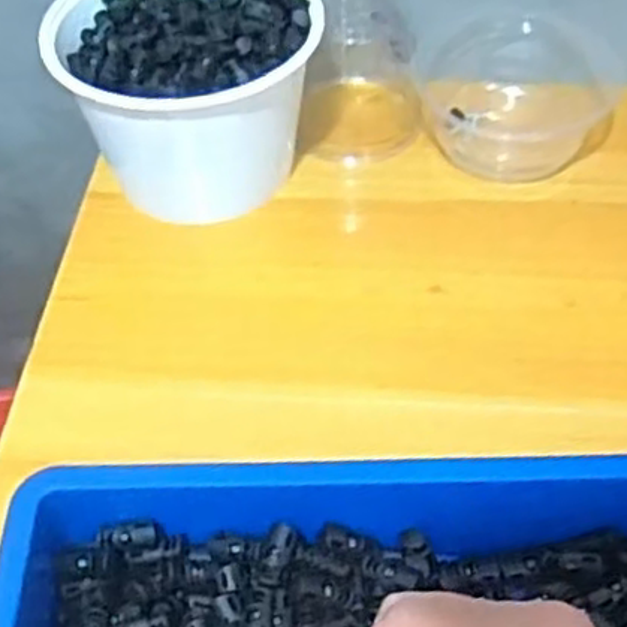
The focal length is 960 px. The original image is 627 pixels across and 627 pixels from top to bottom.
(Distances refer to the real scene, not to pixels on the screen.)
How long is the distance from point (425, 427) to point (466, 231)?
0.472 ft

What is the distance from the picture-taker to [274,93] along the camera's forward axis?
0.580m

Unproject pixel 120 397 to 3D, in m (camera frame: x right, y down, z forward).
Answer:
(-0.109, 0.047, 0.547)

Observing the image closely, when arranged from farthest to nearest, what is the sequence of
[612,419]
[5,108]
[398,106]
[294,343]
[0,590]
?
[5,108]
[398,106]
[294,343]
[612,419]
[0,590]

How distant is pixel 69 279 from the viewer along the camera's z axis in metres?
0.599

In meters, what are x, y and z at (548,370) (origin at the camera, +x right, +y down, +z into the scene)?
(0.135, 0.032, 0.553)

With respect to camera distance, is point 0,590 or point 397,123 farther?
point 397,123

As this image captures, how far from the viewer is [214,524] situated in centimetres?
44.7

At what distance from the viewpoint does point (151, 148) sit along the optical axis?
0.597 meters

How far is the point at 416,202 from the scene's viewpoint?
2.083ft

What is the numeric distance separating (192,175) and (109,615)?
291mm

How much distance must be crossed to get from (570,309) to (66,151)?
1.484ft

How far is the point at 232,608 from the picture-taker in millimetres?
410

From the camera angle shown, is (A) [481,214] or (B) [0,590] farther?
(A) [481,214]

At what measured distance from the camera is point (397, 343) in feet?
1.863

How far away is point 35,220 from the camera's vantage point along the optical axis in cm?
87.5

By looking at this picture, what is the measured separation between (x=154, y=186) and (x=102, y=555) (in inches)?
10.40

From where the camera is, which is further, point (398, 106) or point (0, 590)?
point (398, 106)

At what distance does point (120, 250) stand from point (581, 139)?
32.6 cm

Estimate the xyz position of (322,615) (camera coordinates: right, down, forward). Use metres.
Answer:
(0.004, 0.129, 0.414)

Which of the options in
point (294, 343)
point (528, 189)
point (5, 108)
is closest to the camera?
point (294, 343)

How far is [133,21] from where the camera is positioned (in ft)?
1.983

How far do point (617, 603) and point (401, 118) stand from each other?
0.388m
